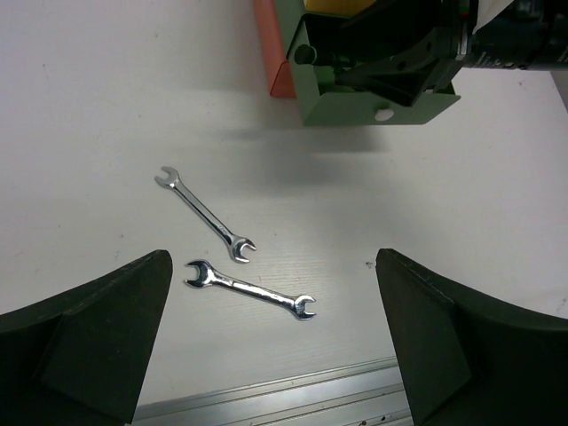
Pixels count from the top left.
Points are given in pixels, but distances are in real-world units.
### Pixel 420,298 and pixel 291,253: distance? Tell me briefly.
Approximately 32.6 cm.

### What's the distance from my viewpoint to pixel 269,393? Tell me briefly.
36.7 cm or so.

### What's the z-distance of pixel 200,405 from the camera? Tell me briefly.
About 34.5 cm.

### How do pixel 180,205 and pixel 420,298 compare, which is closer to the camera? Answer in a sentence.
It looks like pixel 420,298 is nearer.

